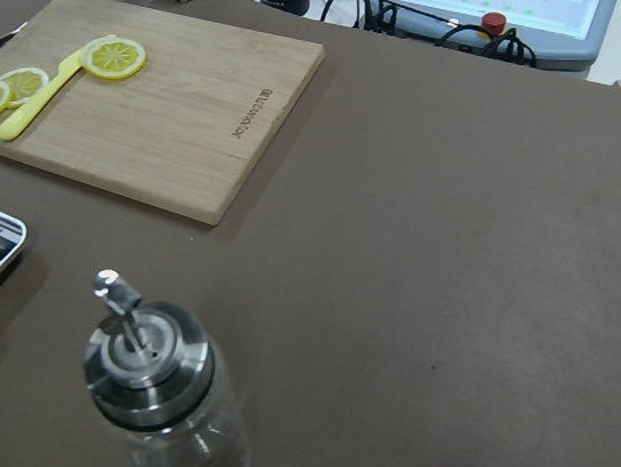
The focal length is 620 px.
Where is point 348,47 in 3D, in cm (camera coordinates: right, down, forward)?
(4.0, -19.4, 64.0)

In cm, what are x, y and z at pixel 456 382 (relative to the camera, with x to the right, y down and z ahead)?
(9.6, 9.8, 41.5)

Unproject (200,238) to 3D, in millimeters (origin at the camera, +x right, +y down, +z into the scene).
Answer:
(-89, 4, 493)

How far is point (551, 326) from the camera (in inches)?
17.26

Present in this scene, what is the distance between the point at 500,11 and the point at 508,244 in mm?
443

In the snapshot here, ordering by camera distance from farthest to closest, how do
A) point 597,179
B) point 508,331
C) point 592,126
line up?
1. point 592,126
2. point 597,179
3. point 508,331

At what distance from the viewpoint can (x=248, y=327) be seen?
44.4 cm

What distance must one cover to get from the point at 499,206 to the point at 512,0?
43.2cm

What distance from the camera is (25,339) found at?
44.1 centimetres

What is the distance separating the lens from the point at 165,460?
0.883 ft

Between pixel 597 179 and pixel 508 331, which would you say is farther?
pixel 597 179

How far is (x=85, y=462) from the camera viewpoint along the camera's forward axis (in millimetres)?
388

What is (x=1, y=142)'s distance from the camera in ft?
1.786

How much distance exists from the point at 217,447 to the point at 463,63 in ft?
1.529

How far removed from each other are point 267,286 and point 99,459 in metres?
0.163

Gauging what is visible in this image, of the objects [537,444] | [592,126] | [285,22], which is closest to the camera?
[537,444]

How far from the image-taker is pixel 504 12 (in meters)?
0.795

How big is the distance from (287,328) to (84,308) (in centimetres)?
15.3

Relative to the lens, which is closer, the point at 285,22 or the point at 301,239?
the point at 301,239

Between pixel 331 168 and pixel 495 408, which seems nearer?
pixel 495 408

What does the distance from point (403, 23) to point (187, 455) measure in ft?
2.072

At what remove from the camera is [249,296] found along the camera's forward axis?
459 mm

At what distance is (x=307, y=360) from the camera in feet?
1.400
